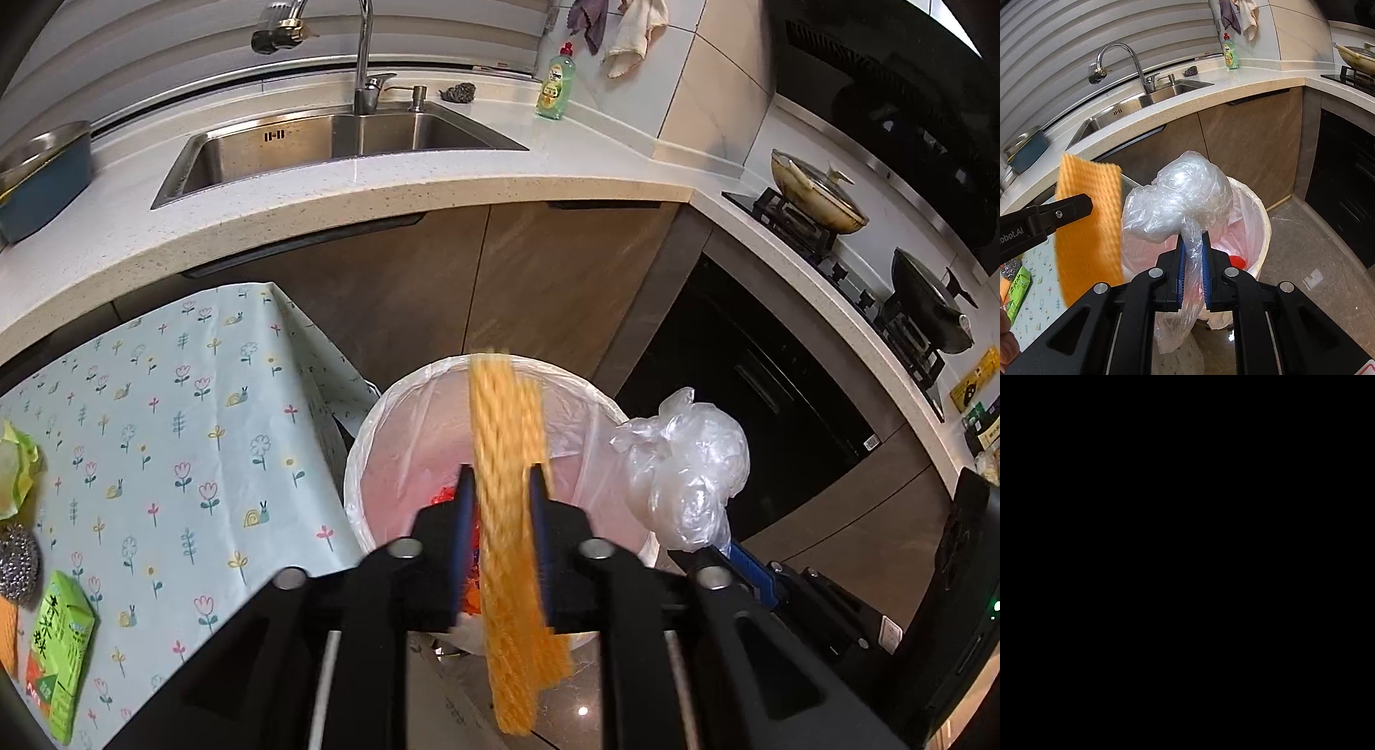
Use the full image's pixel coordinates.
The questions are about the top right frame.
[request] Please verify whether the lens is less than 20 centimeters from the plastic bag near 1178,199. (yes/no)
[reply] Yes.
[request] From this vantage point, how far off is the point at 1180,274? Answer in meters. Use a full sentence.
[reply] The z-distance from the camera to the point at 1180,274 is 0.077 meters.
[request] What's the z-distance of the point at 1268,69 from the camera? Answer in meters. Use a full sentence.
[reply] The z-distance from the camera to the point at 1268,69 is 0.670 meters.
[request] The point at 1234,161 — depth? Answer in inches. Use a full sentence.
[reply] Looking through the camera, the point at 1234,161 is about 26.5 inches away.
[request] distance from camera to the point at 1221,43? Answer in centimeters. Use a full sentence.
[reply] The point at 1221,43 has a depth from the camera of 87.2 centimeters.
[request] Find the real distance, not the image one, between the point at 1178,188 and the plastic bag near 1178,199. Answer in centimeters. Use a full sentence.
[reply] In the real scene, the point at 1178,188 and the plastic bag near 1178,199 are separated by 0.7 centimeters, point to point.
